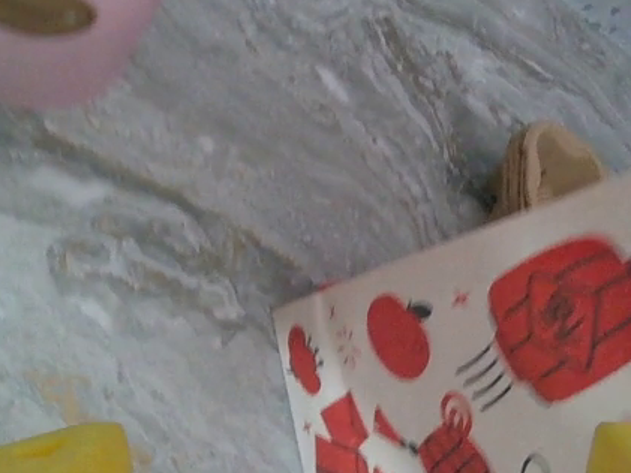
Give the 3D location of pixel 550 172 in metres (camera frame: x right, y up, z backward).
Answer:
(0.193, 0.052, -0.469)

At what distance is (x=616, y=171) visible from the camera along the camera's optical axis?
606 millimetres

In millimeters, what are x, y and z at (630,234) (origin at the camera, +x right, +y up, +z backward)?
(88, 1, -158)

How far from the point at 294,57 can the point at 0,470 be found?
0.363m

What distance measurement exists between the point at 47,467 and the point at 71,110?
0.891 feet

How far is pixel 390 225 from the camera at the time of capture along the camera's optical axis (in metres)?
0.411

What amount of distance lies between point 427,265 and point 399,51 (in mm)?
284

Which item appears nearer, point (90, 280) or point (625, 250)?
point (625, 250)

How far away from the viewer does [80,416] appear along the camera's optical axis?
27.7 cm

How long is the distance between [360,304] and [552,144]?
0.264 meters

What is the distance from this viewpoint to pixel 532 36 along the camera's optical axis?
58.4 centimetres

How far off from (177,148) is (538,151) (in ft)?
0.906

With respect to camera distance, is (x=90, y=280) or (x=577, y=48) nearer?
(x=90, y=280)

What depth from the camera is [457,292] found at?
0.703 ft

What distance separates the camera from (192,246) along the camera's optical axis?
329mm

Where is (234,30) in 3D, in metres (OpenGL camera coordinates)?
(-0.052, 0.133, -0.382)

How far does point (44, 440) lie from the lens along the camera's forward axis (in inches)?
3.32

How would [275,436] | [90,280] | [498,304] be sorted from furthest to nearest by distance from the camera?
[275,436] → [90,280] → [498,304]

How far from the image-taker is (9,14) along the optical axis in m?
0.231

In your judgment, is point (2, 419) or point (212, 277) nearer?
point (2, 419)

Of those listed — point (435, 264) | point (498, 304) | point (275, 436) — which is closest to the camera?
point (498, 304)

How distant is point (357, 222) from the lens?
1.296 ft

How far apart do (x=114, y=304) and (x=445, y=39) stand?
14.14 inches
